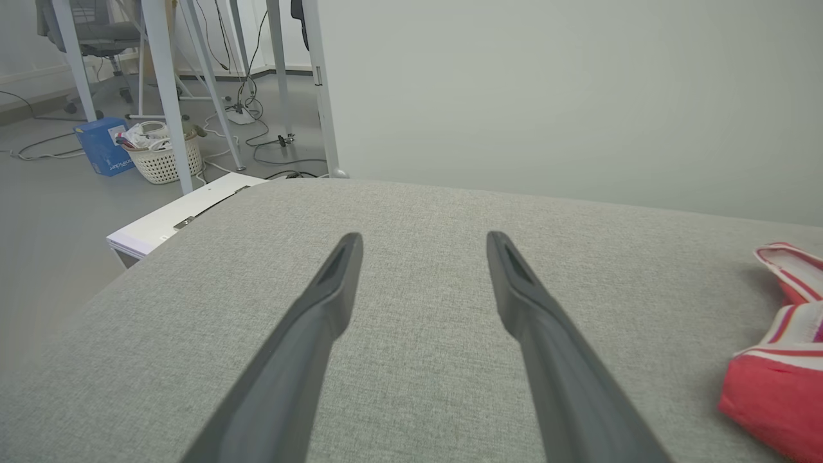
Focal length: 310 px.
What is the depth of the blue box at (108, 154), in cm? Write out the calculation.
True size ≈ 21.6 cm
Edge pixels: (97, 120), (115, 175)
Size in pixels = √((115 - 97)² + (175 - 120)²) = 58 px
Depth = focal length × true size / size in pixels = 310 × 21.6 / 58 = 115.4 cm
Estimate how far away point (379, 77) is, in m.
0.56
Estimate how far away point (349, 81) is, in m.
0.58
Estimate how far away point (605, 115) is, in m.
0.50
